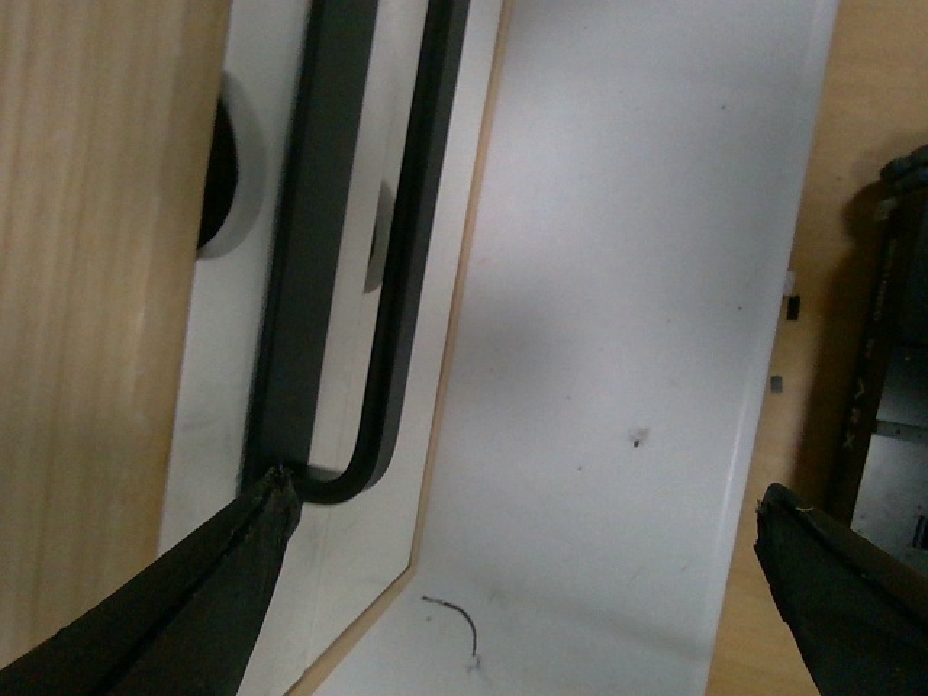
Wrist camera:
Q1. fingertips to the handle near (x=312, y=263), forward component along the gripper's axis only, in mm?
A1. ~65 millimeters

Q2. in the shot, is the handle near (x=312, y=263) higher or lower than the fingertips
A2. higher

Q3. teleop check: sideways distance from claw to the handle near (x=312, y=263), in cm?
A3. left by 4.8 centimeters

